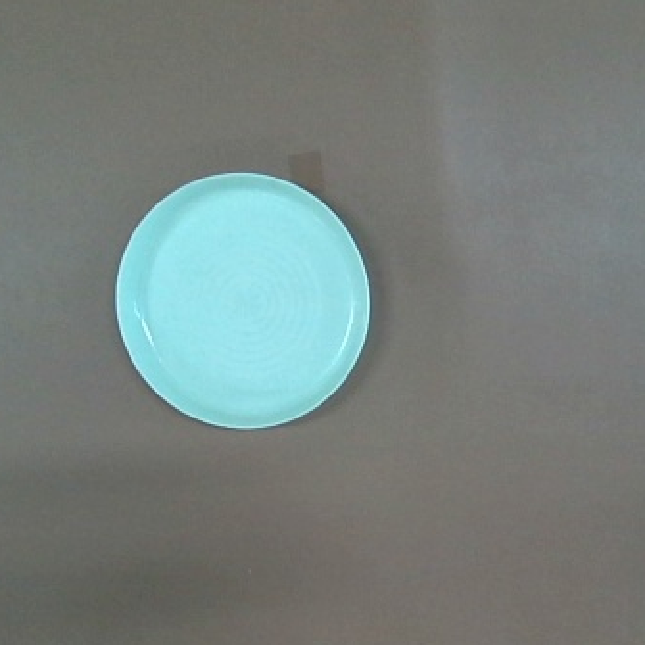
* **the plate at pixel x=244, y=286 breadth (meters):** 0.19
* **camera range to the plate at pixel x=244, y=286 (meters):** 0.55
